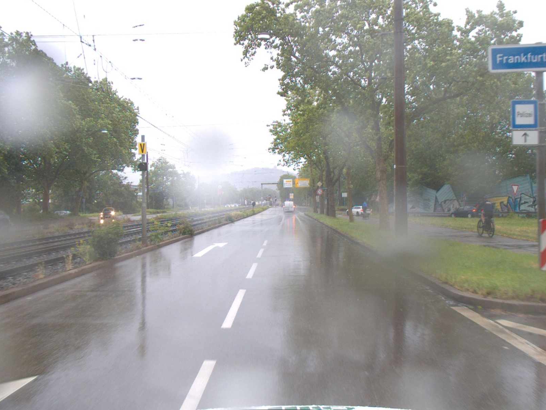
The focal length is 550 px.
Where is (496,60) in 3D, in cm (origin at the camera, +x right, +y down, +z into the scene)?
(479, -295, 1169)

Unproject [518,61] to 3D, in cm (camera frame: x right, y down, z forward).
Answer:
(524, -292, 1165)

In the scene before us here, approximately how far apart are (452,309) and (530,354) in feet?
4.18

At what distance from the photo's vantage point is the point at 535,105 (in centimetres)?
1165

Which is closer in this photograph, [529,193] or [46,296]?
[529,193]

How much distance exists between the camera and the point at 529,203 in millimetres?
7869

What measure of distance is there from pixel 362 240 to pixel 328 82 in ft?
30.7

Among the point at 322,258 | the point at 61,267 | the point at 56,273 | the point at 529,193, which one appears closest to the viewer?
the point at 529,193

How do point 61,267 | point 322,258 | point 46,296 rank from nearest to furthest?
point 46,296
point 61,267
point 322,258

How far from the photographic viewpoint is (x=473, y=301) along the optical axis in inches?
338

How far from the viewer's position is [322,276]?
59721mm

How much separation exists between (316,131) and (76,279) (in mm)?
35714

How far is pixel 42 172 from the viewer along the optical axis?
64.3m

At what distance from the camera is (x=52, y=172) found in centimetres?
7157

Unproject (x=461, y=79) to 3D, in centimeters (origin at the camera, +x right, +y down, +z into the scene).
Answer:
(417, -264, 1208)

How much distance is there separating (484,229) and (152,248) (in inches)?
457

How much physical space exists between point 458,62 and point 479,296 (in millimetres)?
5593

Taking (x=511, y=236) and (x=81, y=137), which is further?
(x=81, y=137)

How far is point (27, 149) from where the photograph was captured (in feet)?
204

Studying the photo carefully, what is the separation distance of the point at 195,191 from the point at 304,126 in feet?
93.2

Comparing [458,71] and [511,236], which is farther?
[458,71]

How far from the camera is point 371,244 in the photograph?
18629 millimetres

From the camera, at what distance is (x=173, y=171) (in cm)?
1881
